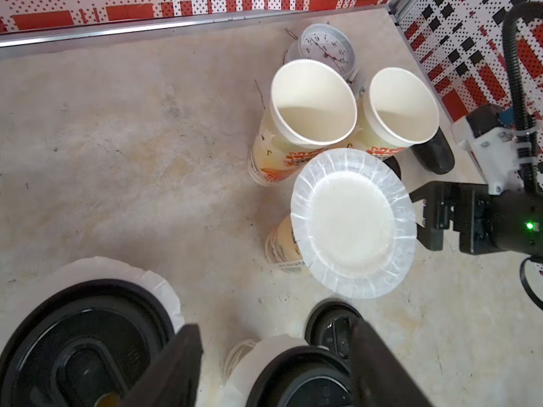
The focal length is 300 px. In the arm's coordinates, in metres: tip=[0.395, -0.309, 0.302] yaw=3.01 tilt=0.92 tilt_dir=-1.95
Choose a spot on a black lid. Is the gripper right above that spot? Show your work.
Black lid: pixel (79, 351)
Going straight down, the gripper lands at: (199, 318)
Gap right in the image: about -0.076 m
Gap up in the image: about -0.011 m
Image right, in the arm's axes = (cos(yaw), sin(yaw)) = (cos(3.01), sin(3.01)) = (-0.991, 0.131)
Image up, in the arm's axes = (-sin(yaw), cos(yaw)) = (-0.131, -0.991)
Move = gap right * image right + gap up * image up = -0.076 * (-0.991, 0.131) + (-0.011) * (-0.131, -0.991) = (0.077, 0.001) m
New position = tip + move = (0.395, -0.309) + (0.077, 0.001) = (0.472, -0.308) m
Length of the move = sqrt(0.077^2 + 0.001^2) = 0.077 m
Lined up (within 0.02 m)? 0.077 >= 0.02, so no
